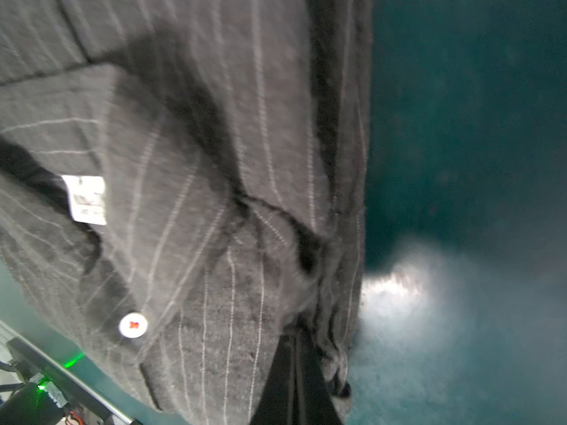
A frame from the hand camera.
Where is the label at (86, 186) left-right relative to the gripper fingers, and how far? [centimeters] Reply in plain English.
8.6 centimeters left, roughly.

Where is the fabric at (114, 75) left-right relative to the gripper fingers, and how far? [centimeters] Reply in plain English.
4.8 centimeters left, roughly.

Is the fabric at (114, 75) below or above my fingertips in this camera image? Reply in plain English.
The fabric at (114, 75) appears above the fingertips in the camera image.

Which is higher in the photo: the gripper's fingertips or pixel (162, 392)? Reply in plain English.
In the photo, the gripper's fingertips appear higher than pixel (162, 392).

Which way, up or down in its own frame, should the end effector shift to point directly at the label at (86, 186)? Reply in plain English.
It's up in the gripper's frame.

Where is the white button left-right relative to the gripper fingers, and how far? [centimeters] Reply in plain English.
8.0 centimeters left, roughly.

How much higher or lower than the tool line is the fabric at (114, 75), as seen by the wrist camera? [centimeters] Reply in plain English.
Should be 8.8 centimeters up.

